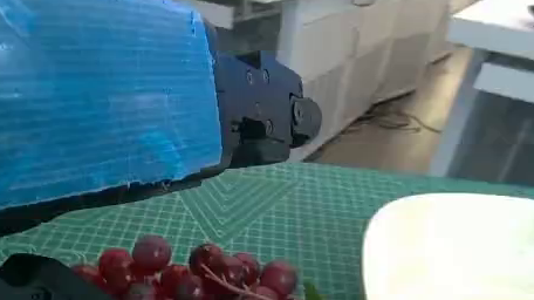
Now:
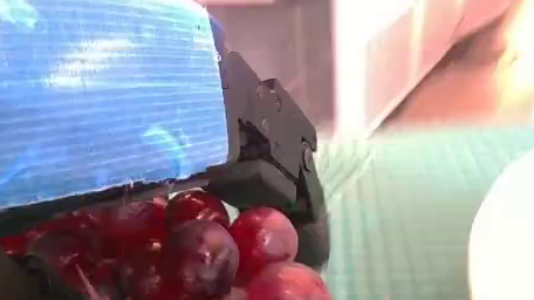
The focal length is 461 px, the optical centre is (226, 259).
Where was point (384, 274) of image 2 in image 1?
[300, 260]
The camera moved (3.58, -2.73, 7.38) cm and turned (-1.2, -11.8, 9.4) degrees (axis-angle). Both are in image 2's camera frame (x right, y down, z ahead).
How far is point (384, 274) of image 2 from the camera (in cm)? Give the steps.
Match in image 1: (300, 260)
Lens distortion: small
Without the rotation = (300, 260) rotated by (1.2, 11.8, -9.4) degrees = (400, 229)
Parallax in y = 229 - 274 = -45 px
Pixels from centre = 229 - 259 = -30 px
Depth = (focal length * move down - pixels from centre * move ahead) / parallax = (461 * (-2.73) - (-30) * 7.38) / (-45) = (-1258.53 - (-221.4)) / (-45) = -1037.13 / (-45) = 23.0 cm
